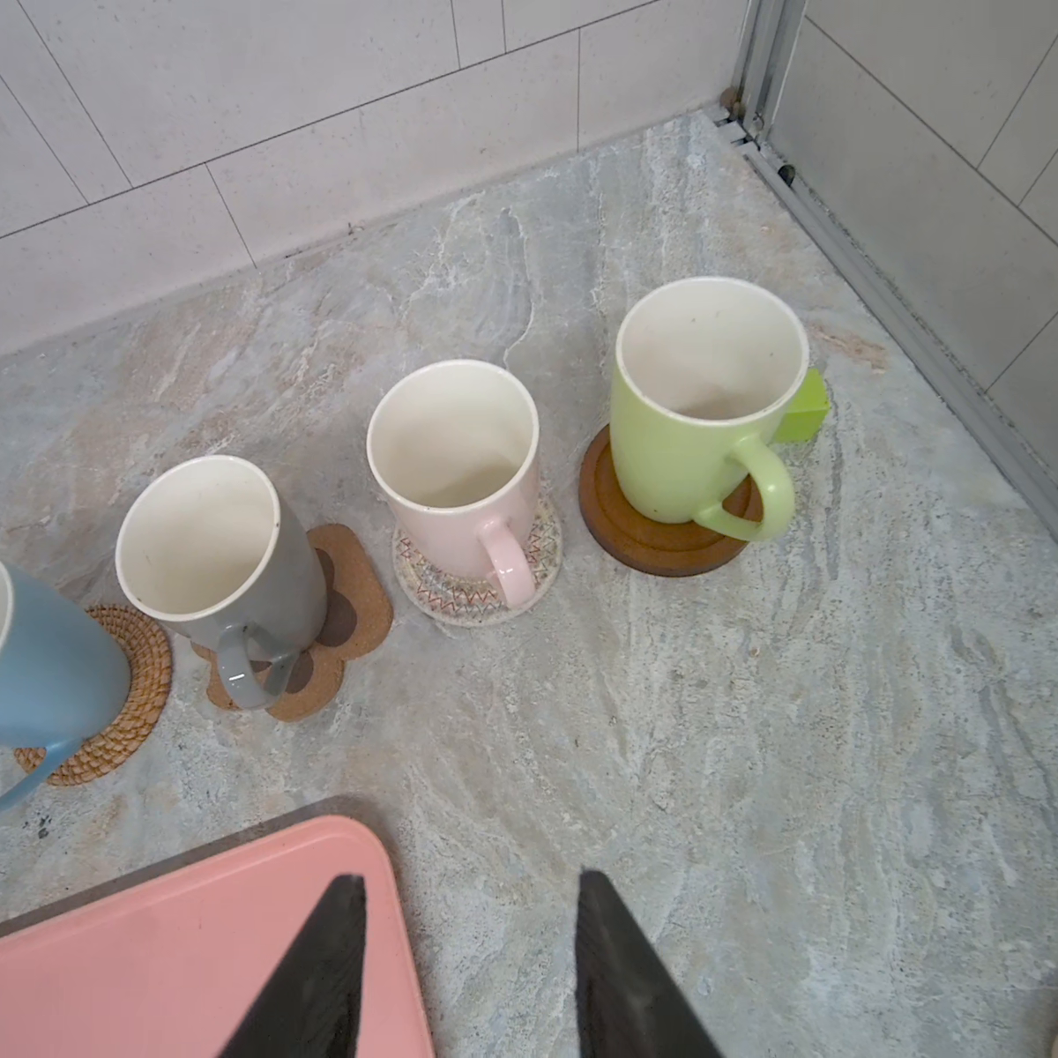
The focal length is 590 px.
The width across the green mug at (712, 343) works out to 0.07 m.
